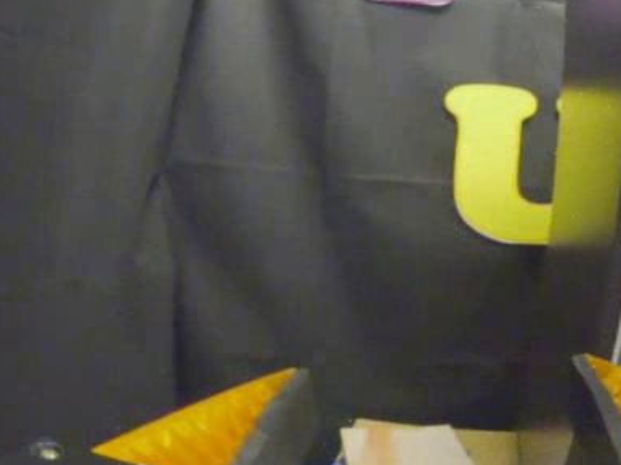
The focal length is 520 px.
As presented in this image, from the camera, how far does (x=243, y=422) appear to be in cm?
13.2

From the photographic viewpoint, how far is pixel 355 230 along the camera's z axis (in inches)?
36.56

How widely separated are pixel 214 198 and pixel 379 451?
0.562 meters

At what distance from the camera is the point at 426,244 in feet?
3.033

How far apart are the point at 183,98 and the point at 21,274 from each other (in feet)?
1.583

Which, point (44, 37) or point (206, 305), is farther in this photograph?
point (206, 305)

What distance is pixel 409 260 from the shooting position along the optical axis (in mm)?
930

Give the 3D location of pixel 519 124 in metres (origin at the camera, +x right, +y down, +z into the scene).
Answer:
(0.387, -0.222, 0.876)

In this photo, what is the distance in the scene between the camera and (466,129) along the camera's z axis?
894 mm

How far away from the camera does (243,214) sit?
0.925 meters

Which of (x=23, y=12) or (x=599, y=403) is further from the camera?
(x=23, y=12)

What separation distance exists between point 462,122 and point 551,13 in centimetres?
32.0

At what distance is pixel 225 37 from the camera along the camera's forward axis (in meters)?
0.899

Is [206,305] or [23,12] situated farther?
[206,305]

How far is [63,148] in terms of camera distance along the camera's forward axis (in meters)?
0.666

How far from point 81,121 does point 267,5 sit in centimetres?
45.6

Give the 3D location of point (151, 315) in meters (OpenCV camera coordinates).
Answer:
(-0.276, 0.171, 0.853)

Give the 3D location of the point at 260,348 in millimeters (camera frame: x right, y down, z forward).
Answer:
(-101, 253, 957)

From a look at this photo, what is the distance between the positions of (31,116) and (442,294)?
757mm

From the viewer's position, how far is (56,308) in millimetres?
665

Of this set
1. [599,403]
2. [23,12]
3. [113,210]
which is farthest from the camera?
[113,210]

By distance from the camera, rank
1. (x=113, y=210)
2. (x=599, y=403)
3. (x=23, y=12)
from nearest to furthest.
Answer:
(x=599, y=403) < (x=23, y=12) < (x=113, y=210)

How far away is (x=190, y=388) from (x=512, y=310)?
2.113ft
